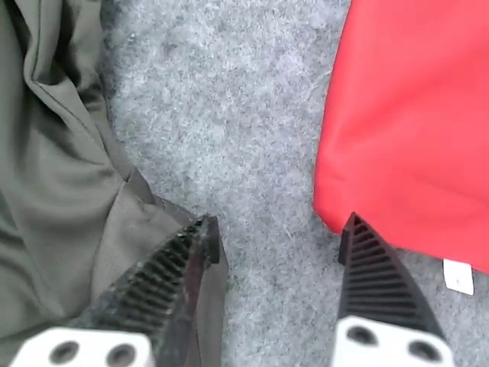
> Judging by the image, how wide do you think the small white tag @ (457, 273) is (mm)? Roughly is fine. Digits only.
14
